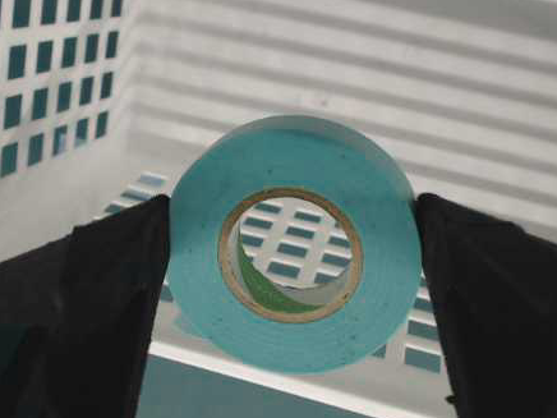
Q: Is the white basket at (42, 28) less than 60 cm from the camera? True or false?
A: True.
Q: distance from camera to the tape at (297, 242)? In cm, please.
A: Its depth is about 29.3 cm.
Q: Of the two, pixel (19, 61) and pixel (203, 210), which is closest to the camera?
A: Pixel (203, 210), it seems.
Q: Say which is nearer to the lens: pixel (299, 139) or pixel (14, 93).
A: Pixel (299, 139) sits closer.
